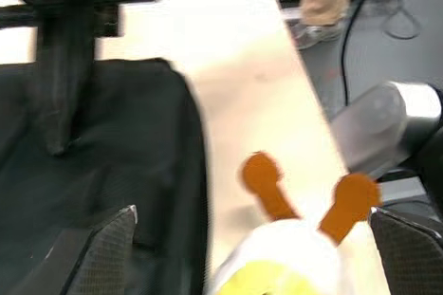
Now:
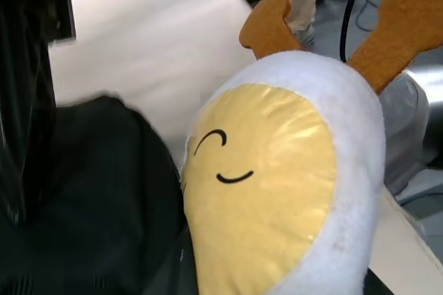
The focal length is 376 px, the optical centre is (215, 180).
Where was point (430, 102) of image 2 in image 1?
[408, 114]
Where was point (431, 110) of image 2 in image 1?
[408, 120]
